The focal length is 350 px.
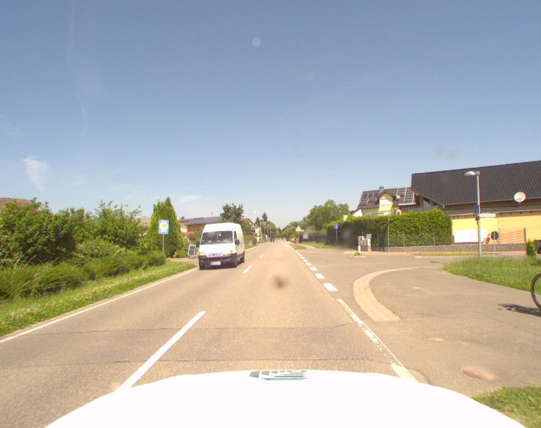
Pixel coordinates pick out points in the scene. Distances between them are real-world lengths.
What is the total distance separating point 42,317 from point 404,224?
28.5 meters

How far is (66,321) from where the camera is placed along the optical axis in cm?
706

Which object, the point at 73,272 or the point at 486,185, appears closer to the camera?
the point at 73,272

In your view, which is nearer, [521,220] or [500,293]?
[500,293]

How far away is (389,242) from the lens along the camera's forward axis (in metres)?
31.0

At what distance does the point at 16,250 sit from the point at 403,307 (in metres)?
11.5

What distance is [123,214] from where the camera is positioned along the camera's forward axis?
18.6 meters

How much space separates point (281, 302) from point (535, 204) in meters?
34.1

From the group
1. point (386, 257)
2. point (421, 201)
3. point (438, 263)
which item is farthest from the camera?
point (421, 201)

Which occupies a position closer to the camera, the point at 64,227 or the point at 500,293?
the point at 500,293

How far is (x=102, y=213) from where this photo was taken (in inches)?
709

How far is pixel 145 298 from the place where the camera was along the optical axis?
9354 millimetres

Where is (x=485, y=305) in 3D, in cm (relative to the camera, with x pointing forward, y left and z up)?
(691, -432, -182)

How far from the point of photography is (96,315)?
24.0ft

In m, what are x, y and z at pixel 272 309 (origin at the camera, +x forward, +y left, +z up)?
(7.27, -0.06, -1.98)

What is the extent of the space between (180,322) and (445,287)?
23.3 feet

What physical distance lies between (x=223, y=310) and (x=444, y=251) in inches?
834

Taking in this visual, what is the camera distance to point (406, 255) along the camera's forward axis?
2525 cm

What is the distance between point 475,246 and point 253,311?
28235mm

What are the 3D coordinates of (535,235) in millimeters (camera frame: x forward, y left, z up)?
(27897, -21205, -1751)

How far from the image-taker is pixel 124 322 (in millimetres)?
6632

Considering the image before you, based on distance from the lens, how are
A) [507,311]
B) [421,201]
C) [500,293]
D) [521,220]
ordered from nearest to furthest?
[507,311]
[500,293]
[521,220]
[421,201]

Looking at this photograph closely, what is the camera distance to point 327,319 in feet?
20.6
